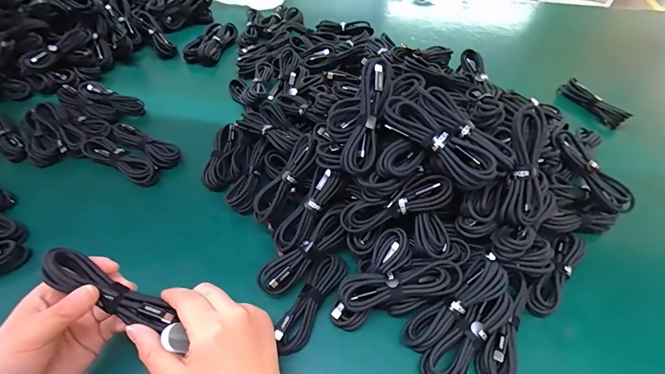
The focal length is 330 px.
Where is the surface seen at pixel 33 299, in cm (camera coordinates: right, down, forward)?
(-23.1, 8.7, 25.9)

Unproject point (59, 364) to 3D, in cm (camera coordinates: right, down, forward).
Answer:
(-20.9, 13.6, 25.5)

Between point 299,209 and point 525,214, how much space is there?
230mm

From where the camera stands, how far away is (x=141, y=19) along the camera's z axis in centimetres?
64.5

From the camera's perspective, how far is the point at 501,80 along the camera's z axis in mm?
730

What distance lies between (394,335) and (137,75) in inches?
23.70

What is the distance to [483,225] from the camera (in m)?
0.34

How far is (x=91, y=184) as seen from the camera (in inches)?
17.93

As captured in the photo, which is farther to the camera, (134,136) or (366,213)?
(134,136)

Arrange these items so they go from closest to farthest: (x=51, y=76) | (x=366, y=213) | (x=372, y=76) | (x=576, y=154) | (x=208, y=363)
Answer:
(x=208, y=363) → (x=372, y=76) → (x=366, y=213) → (x=576, y=154) → (x=51, y=76)

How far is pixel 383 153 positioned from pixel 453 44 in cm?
49.4

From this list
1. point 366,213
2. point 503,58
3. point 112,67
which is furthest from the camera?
point 503,58

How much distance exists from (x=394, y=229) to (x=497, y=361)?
0.15 metres

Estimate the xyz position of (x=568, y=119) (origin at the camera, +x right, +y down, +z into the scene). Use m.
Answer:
(0.411, -0.118, 0.584)

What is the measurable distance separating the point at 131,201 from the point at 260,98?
237 millimetres

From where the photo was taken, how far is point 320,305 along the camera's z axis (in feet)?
1.14

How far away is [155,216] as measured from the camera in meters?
0.44

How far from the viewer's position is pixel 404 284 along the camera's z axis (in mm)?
321

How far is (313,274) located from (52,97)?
52.0 cm

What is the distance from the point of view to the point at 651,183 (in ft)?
1.97

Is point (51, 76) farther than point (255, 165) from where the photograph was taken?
Yes

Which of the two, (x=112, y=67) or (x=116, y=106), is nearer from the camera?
(x=116, y=106)

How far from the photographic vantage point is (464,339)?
31.4 centimetres
